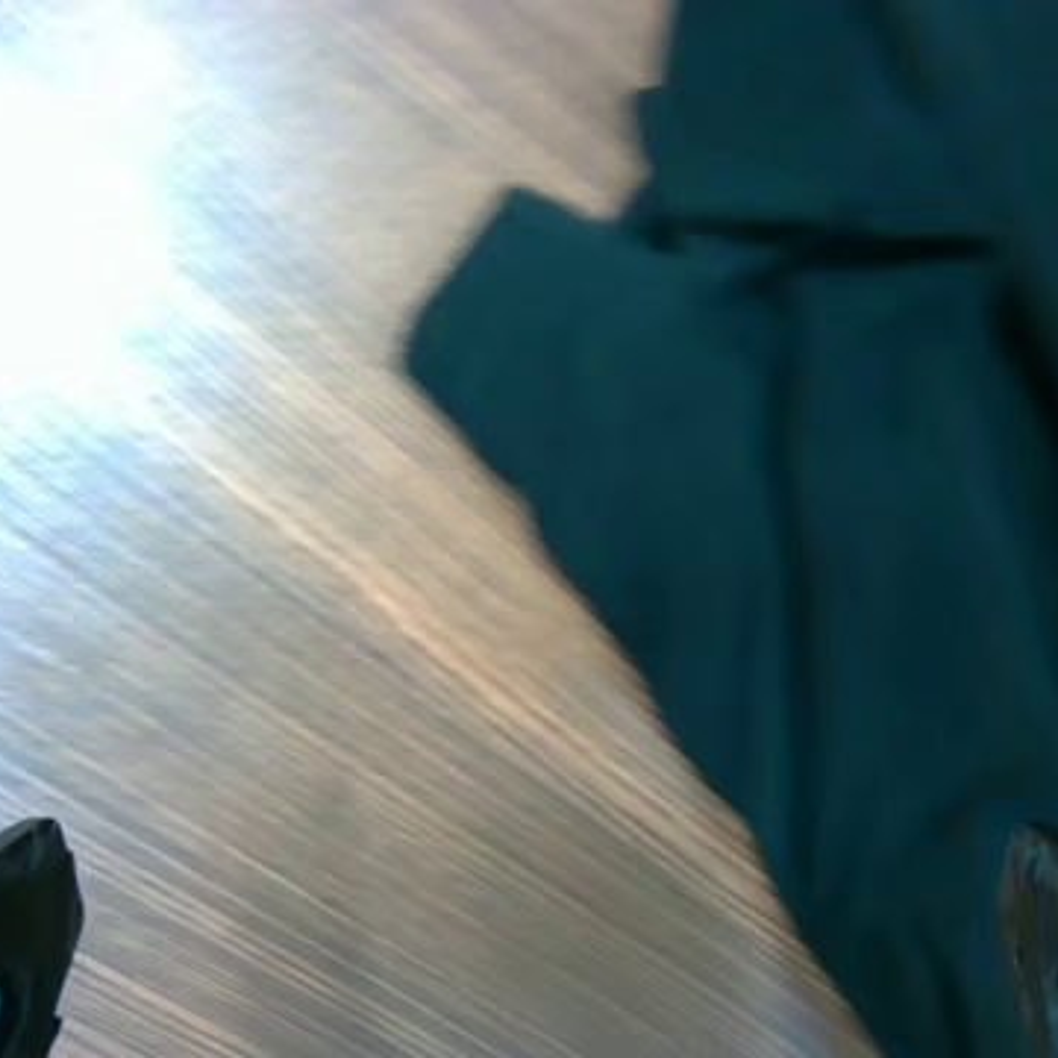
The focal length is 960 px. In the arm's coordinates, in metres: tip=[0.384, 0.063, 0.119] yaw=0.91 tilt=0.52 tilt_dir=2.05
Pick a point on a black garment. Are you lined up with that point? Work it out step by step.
Black garment: at (918, 415)
Where the gripper would land: (405, 682)
Offset right in the image ≈ 0.138 m
Offset up in the image ≈ 0.069 m
Image right, in the arm's axes = (cos(yaw), sin(yaw)) = (cos(0.91), sin(0.91)) = (0.614, 0.790)
Image up, in the arm's axes = (-sin(yaw), cos(yaw)) = (-0.790, 0.614)
Move = offset right × image right + offset up × image up = 0.138 × (0.614, 0.790) + 0.069 × (-0.790, 0.614) = (0.030, 0.151) m
Target = tip + move = (0.384, 0.063) + (0.030, 0.151) = (0.414, 0.214) m
Length of the move = √(0.030² + 0.151²) = 0.154 m
Lined up (within 0.02 m)? 0.154 ≥ 0.02, so no
